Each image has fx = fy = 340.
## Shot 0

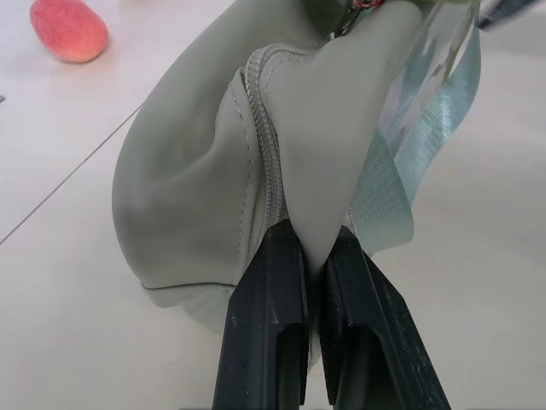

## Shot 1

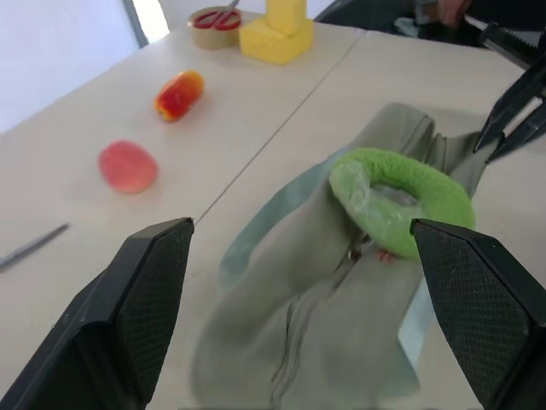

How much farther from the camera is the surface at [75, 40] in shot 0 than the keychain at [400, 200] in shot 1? 5.1 in
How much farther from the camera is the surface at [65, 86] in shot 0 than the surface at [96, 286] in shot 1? 10.4 in
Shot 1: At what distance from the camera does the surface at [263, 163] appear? 16.7 in
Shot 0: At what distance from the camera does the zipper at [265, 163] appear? 3.6 in
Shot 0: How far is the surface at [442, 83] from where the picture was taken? 6.9 in
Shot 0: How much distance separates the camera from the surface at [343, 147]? 2.9 in
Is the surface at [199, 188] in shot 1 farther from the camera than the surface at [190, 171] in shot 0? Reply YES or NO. YES
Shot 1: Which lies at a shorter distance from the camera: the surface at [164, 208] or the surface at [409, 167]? the surface at [409, 167]
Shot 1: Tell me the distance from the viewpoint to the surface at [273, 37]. 22.4 in
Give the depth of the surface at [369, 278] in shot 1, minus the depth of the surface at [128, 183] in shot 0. 3.1 in
